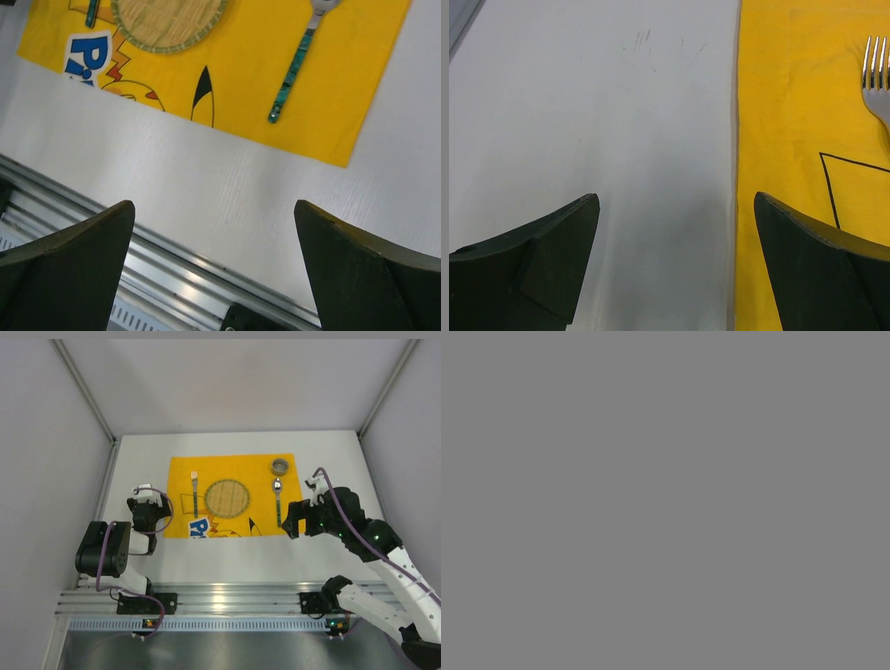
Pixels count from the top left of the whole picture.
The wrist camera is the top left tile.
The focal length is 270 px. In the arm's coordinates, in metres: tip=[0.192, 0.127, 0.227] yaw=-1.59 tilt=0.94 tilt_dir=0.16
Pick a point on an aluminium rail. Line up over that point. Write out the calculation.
Aluminium rail: at (172, 269)
Going straight down, the gripper lands at: (254, 190)
Error right in the picture ≈ -0.118 m
Error up in the picture ≈ -0.116 m
Picture right, in the arm's axes = (cos(yaw), sin(yaw)) = (cos(-1.59), sin(-1.59)) = (-0.019, -1.000)
Picture up, in the arm's axes = (-sin(yaw), cos(yaw)) = (1.000, -0.019)
Move = error right × picture right + error up × picture up = -0.118 × (-0.019, -1.000) + (-0.116) × (1.000, -0.019) = (-0.114, 0.120) m
Goal = tip + move = (0.192, 0.127) + (-0.114, 0.120) = (0.078, 0.247) m
Length of the move = √((-0.114)² + 0.120²) = 0.166 m
Lined up before the move (within 0.02 m)? 0.166 ≥ 0.02, so no
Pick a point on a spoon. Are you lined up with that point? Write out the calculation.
Spoon: at (293, 76)
Going straight down, the gripper lands at: (254, 190)
Error right in the picture ≈ 0.050 m
Error up in the picture ≈ 0.144 m
Picture right, in the arm's axes = (cos(yaw), sin(yaw)) = (cos(-1.59), sin(-1.59)) = (-0.019, -1.000)
Picture up, in the arm's axes = (-sin(yaw), cos(yaw)) = (1.000, -0.019)
Move = error right × picture right + error up × picture up = 0.050 × (-0.019, -1.000) + 0.144 × (1.000, -0.019) = (0.143, -0.053) m
Goal = tip + move = (0.192, 0.127) + (0.143, -0.053) = (0.335, 0.074) m
Length of the move = √(0.143² + (-0.053)²) = 0.153 m
Lined up (within 0.02 m)? 0.153 ≥ 0.02, so no
